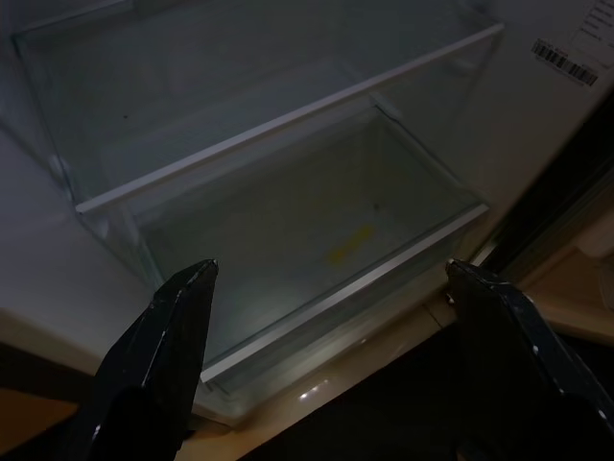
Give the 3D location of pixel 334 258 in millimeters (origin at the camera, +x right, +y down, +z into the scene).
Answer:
(40, 47, 638)

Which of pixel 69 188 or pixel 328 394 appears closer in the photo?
pixel 69 188

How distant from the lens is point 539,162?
0.453 m

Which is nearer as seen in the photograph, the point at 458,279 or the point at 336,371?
the point at 458,279

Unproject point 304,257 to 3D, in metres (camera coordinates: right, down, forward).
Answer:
(-0.009, 0.045, 0.629)

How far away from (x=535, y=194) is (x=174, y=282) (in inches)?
20.38

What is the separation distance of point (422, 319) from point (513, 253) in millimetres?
293

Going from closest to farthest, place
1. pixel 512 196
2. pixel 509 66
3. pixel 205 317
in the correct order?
1. pixel 205 317
2. pixel 509 66
3. pixel 512 196

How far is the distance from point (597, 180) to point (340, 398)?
1.865 ft

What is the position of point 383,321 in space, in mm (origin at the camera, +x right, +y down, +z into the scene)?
(136, 170, 728)

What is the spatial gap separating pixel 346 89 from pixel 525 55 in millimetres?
201

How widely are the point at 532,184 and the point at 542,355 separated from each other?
1.595ft

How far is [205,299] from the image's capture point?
0.100 m

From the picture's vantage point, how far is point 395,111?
24.11 inches

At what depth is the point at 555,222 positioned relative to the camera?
49.9 centimetres

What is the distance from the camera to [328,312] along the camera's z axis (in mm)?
528

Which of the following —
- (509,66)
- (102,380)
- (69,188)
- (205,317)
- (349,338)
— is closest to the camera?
(102,380)

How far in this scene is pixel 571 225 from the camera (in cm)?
48.7

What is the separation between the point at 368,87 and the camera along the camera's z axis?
13.60 inches

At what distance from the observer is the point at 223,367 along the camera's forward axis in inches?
18.00

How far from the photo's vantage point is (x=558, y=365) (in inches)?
2.66

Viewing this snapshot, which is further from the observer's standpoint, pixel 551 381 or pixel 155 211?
pixel 155 211

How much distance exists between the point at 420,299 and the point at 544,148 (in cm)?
38.8
